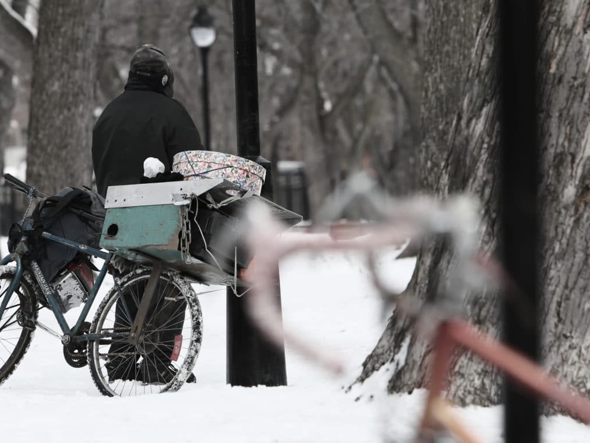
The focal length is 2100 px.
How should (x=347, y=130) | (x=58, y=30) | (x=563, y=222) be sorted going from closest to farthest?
1. (x=563, y=222)
2. (x=58, y=30)
3. (x=347, y=130)

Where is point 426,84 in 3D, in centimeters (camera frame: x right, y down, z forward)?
(160, -167, 2552)

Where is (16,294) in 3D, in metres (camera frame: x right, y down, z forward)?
(-1.48, 0.38, 11.15)

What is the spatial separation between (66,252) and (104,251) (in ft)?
0.75

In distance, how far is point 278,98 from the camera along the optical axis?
72.2 m

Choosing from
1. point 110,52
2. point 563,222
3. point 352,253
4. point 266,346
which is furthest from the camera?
point 110,52

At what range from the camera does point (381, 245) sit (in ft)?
6.75

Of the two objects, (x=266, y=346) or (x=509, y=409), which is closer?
(x=509, y=409)

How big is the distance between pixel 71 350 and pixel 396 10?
3510 centimetres

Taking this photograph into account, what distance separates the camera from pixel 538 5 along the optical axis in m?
2.47

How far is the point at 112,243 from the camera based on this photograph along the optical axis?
33.7ft

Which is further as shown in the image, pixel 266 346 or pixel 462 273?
pixel 266 346

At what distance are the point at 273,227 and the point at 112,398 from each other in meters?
7.94

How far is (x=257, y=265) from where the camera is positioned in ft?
7.93

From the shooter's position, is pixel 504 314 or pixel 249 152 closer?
pixel 504 314

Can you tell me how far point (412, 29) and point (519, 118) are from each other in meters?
38.6

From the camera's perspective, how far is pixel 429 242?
847cm

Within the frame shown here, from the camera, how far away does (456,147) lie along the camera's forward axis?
8435mm

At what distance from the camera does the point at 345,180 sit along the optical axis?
2.15m

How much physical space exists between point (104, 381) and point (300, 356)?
7918 millimetres

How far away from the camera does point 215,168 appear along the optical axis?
10.0 meters

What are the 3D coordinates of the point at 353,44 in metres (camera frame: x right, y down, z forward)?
(1.55, -4.71, 55.80)

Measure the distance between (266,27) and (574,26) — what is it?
158ft
